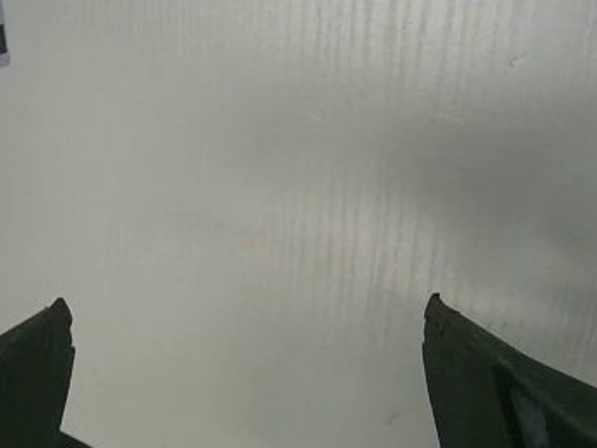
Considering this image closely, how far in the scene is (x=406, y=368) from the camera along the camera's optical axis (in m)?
0.217

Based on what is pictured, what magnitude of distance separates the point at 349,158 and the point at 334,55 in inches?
1.28

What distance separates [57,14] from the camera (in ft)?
0.895

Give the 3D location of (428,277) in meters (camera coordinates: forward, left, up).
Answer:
(0.209, -0.040, -0.017)

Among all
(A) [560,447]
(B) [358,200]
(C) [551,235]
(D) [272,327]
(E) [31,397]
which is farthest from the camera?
(D) [272,327]

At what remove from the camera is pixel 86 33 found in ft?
0.873

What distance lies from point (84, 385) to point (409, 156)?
188 mm

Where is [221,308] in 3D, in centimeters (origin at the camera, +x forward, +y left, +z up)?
(25.3, 2.9, -3.2)

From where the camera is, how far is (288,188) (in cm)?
22.9

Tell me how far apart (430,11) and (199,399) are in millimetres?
169

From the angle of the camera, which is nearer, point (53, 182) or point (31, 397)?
point (31, 397)

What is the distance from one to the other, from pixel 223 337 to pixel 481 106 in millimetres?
127

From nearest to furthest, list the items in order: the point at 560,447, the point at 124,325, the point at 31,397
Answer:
the point at 560,447 → the point at 31,397 → the point at 124,325

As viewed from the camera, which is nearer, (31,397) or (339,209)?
(31,397)

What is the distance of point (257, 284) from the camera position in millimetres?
242

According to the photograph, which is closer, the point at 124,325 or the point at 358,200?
the point at 358,200

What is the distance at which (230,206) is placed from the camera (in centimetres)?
24.3

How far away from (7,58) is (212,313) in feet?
0.490

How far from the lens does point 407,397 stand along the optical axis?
0.717 ft

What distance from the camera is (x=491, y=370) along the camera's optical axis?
0.103 meters

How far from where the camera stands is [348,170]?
0.217 m

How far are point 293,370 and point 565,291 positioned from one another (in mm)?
98

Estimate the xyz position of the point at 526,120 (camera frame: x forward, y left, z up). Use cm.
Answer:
(18.7, -6.2, 2.8)
